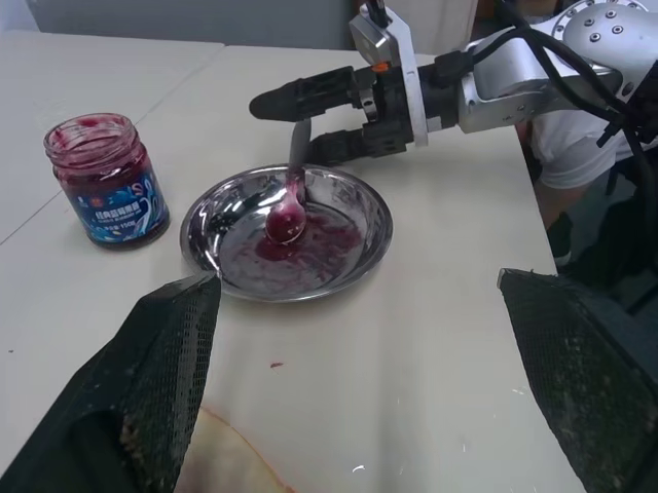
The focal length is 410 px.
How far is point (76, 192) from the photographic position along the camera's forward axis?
24.7 centimetres

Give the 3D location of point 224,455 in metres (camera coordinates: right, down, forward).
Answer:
(-0.045, 0.089, 0.174)

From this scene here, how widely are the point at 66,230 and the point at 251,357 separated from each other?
0.18 m

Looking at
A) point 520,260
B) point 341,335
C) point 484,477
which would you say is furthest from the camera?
point 520,260

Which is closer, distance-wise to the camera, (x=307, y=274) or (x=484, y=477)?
(x=484, y=477)

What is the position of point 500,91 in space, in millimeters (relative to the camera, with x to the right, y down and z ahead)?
(109, -101, 258)

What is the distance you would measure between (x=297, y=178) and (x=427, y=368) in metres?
0.17

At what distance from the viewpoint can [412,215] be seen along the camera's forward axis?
1.014 ft

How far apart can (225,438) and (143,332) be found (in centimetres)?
13.3

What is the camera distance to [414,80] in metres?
0.27

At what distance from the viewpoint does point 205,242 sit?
0.875 ft

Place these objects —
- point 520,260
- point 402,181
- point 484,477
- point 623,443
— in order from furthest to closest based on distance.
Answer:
point 402,181
point 520,260
point 484,477
point 623,443

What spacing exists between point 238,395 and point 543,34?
272 mm

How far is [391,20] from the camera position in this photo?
11.17 inches

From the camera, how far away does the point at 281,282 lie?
0.26m

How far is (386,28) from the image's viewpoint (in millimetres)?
283

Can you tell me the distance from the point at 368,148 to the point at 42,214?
10.04 inches

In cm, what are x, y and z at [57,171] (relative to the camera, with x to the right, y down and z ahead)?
(-16.3, -4.7, 24.2)

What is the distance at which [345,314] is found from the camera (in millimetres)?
242

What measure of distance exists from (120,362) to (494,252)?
0.27 meters

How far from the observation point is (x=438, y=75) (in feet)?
0.86

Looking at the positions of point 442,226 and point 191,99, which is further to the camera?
point 191,99

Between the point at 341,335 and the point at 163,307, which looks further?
the point at 341,335
